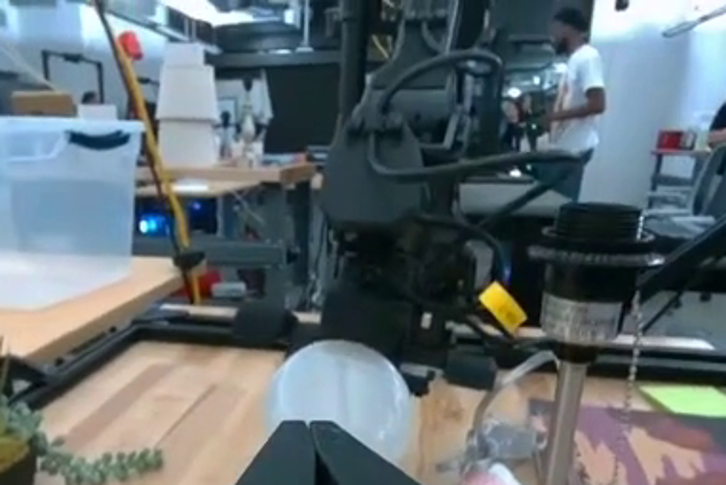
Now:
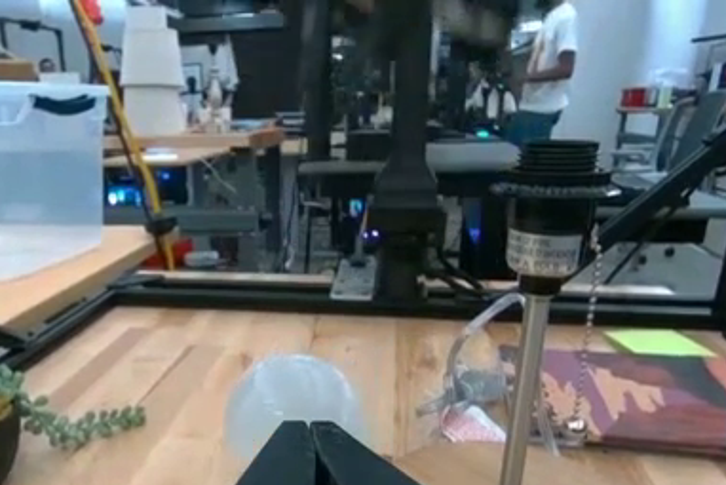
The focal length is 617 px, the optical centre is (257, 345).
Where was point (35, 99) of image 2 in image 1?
[70, 135]
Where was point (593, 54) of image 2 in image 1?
[628, 95]
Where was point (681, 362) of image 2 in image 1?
[723, 424]
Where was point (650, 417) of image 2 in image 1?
[690, 484]
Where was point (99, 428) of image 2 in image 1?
[116, 471]
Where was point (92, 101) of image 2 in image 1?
[126, 137]
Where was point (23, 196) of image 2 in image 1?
[55, 228]
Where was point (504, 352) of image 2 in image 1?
[534, 406]
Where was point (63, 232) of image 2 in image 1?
[92, 264]
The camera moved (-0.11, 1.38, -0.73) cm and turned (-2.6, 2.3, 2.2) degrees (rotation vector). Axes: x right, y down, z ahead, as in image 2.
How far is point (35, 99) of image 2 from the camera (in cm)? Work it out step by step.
Same point in image 1: (70, 135)
Lens distortion: small
Corrected for the turn = (70, 135) rotated by (2.6, -2.3, -2.2) degrees = (30, 108)
Disparity in y = 108 - 99 = 9 px, too small to triangulate
Estimated depth ~ 82.4 cm
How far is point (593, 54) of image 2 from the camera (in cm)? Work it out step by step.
Same point in image 1: (628, 95)
Lens distortion: small
Corrected for the turn = (628, 95) rotated by (2.6, -2.3, -2.2) degrees = (592, 54)
Disparity in x = 592 - 593 = -1 px, too small to triangulate
Estimated depth ~ 400.7 cm
